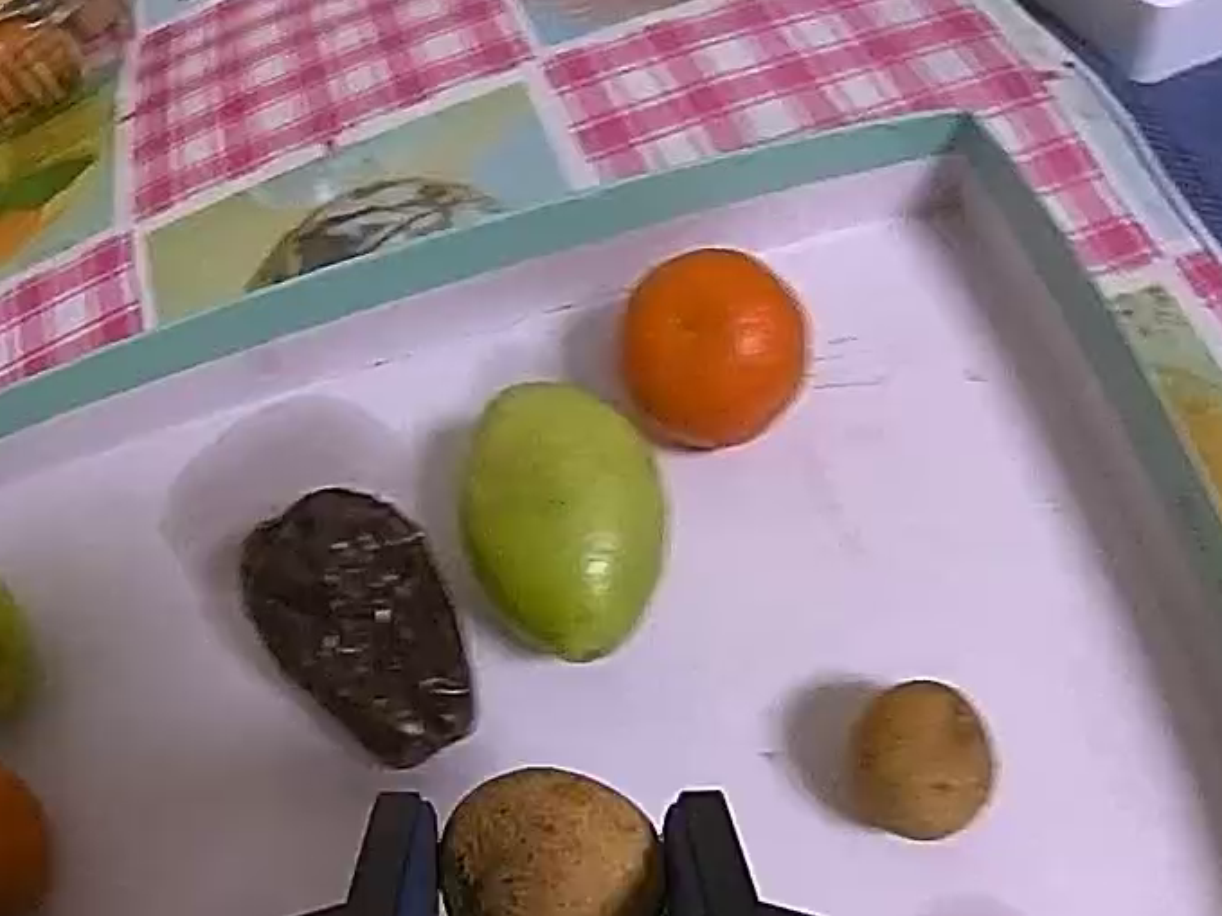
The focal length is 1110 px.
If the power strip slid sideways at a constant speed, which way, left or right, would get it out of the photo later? left
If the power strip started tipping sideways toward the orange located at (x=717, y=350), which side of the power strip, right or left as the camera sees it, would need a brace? left
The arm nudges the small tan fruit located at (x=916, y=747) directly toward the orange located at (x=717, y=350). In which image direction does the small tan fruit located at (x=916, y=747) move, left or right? left
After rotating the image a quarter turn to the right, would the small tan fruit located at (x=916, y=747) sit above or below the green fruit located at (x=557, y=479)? below
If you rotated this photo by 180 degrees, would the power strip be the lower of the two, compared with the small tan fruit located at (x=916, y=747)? yes
